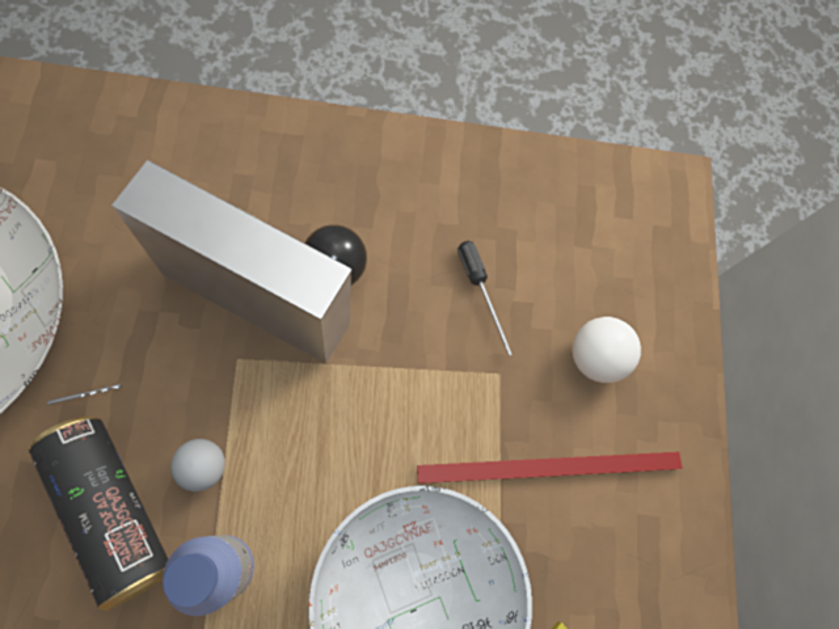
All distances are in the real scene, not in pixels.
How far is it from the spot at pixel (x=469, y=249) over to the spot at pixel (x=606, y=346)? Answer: About 5.8 in.
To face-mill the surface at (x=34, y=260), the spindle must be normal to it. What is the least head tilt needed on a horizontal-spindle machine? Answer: About 64 degrees.
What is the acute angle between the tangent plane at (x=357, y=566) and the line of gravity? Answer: About 50 degrees.
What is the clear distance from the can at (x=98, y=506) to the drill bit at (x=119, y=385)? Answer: About 1.1 in.
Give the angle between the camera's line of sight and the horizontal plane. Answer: About 71 degrees.
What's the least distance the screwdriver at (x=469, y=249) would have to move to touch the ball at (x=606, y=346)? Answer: About 2.1 in.
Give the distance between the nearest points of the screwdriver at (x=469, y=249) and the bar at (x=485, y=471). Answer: About 3.5 in.
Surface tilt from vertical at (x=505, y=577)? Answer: About 35 degrees.
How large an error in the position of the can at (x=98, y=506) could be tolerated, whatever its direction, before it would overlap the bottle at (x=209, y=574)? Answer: About 0.3 in.
